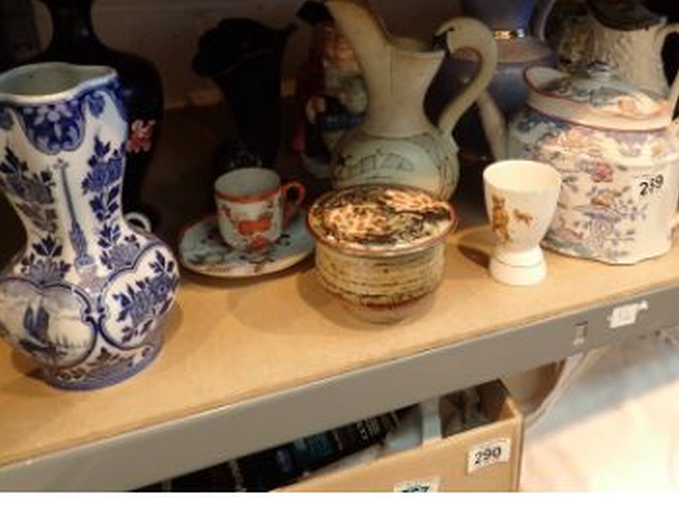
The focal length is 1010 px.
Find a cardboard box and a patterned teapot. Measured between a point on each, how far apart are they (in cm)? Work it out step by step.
Cardboard box: at (441, 460), depth ≈ 75.3 cm
Patterned teapot: at (608, 159), depth ≈ 74.8 cm
Gap across the image ≈ 25.6 cm
Depth gap = 75.3 - 74.8 = 0.5 cm
Straight-line distance = sqrt(gap across the image^2 + depth gap^2) = sqrt(25.6^2 + 0.5^2) = 25.6 cm
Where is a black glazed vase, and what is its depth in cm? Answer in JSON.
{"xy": [96, 53], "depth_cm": 72.7}
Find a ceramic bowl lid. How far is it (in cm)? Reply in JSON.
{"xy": [381, 220], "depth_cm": 71.4}
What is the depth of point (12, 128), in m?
0.575
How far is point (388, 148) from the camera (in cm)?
77.4
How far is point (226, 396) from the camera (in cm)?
63.8
